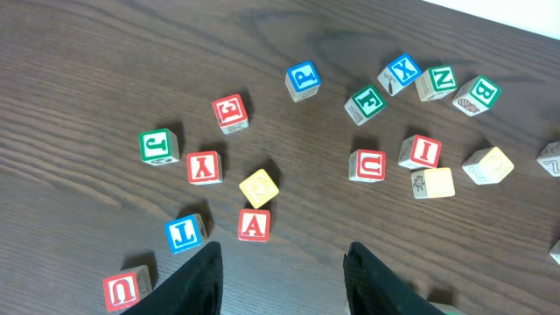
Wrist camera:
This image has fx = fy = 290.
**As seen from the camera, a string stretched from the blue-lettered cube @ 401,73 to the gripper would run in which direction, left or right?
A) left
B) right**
A)

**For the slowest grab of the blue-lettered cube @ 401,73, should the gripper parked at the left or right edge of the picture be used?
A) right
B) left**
B)

